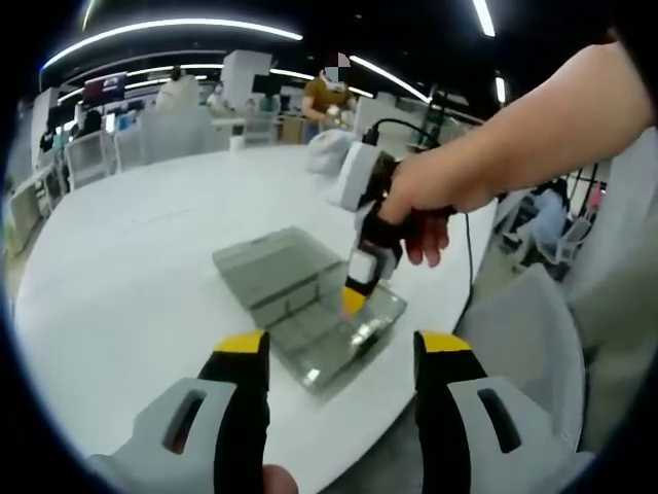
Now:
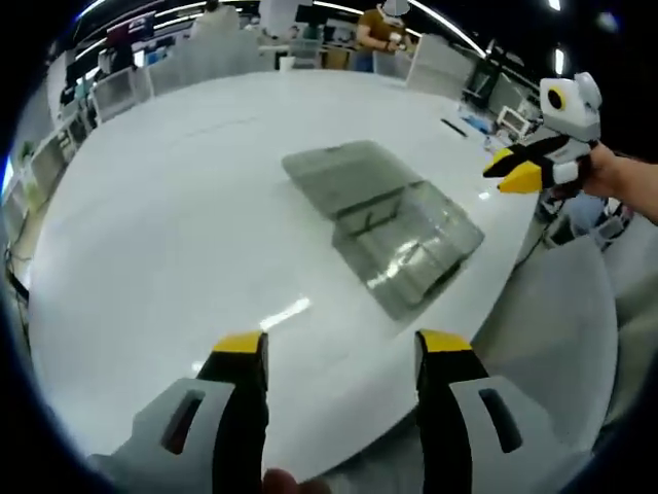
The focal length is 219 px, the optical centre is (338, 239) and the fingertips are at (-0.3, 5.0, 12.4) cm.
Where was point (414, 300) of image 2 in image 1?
[334, 376]
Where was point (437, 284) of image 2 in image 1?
[357, 358]
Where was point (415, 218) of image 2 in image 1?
[337, 298]
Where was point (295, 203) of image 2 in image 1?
[225, 295]
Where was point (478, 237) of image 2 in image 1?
[400, 305]
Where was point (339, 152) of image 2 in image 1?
[264, 243]
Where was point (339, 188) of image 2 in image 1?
[260, 281]
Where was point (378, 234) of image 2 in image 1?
[300, 318]
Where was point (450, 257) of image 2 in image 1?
[370, 330]
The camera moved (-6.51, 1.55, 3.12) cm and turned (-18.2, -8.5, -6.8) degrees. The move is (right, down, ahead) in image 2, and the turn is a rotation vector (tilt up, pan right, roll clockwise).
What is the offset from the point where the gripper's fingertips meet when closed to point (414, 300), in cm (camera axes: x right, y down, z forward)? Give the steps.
In image 1: (334, 376)
Lens distortion: too large to triangulate
Depth by eye ≈ 17.0 cm
Right of the camera ≈ 6.4 cm
Down from the camera ≈ 5.0 cm
From the fingertips = (right, down, depth) - fingertips = (6.4, 5.0, 17.0) - (-0.3, 5.0, 12.4) = (6.7, 0.0, 4.6) cm
If I closed now, would that point be between the fingertips? no
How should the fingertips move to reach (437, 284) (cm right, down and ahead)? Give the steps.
In image 1: (357, 358)
Lens distortion: too large to triangulate
Depth by eye ≈ 21.8 cm
Right of the camera ≈ 10.8 cm
Down from the camera ≈ 4.9 cm
From the fingertips = (right, down, depth) - fingertips = (10.8, 4.9, 21.8) - (-0.3, 5.0, 12.4) = (11.1, -0.1, 9.4) cm
If I closed now, would that point be between the fingertips? no
